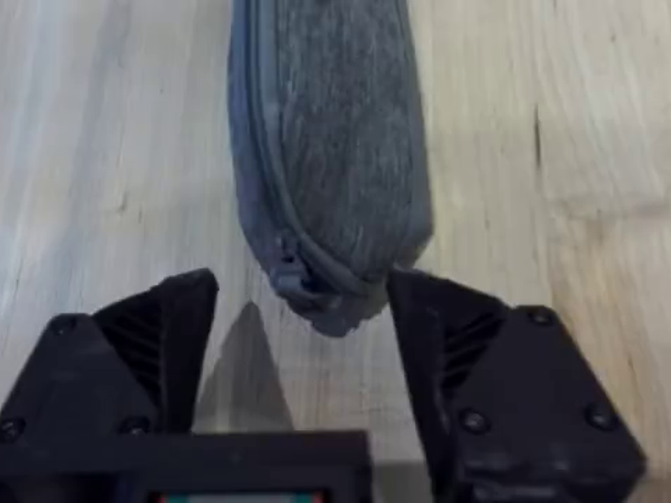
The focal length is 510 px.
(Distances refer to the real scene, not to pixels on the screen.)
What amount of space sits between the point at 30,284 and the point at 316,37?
0.212 metres

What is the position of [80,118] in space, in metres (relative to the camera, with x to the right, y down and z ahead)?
(-0.154, -0.081, 0.297)

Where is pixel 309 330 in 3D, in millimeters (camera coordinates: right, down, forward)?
(-12, 36, 232)

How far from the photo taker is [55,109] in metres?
0.304

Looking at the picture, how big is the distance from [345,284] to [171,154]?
0.142 meters

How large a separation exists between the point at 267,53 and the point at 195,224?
11.8 centimetres

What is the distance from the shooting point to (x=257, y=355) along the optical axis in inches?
9.23

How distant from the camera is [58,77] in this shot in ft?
1.018

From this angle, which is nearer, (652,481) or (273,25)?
(273,25)

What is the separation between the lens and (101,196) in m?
0.278

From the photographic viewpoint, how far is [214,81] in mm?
281

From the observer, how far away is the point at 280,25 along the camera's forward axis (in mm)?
171

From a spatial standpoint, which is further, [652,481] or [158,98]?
[158,98]

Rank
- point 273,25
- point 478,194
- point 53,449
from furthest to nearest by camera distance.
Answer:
point 478,194
point 273,25
point 53,449

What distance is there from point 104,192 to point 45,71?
106 millimetres

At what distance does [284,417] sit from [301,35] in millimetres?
156

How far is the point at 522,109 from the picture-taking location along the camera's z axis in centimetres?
23.7

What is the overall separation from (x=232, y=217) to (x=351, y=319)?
0.081m

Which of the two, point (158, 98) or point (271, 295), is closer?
point (271, 295)

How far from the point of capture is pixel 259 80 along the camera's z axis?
0.164 meters

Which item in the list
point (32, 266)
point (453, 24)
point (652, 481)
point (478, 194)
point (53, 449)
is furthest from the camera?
point (32, 266)

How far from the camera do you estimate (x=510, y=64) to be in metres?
0.244

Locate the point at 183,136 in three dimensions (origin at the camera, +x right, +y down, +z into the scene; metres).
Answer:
(-0.084, -0.064, 0.276)
